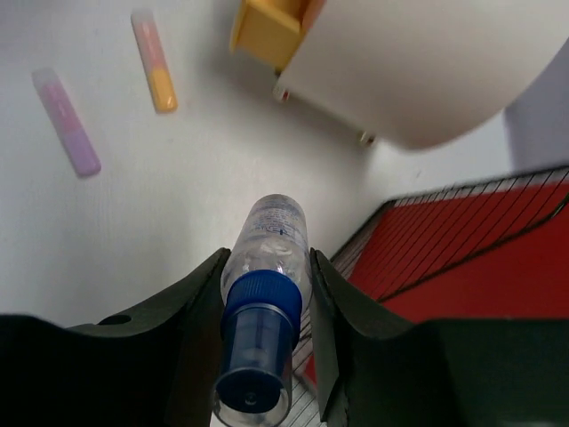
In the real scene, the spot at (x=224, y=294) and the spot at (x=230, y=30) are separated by 16.0 in, point to point.
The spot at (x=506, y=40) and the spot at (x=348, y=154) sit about 9.0 in from each other.
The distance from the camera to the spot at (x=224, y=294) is 4.3 in.
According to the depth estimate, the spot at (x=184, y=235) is 15.5 in from the camera.
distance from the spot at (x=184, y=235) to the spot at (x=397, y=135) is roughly 9.9 in
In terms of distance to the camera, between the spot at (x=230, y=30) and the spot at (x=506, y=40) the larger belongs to the spot at (x=230, y=30).
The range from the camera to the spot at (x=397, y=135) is 13.5 in.
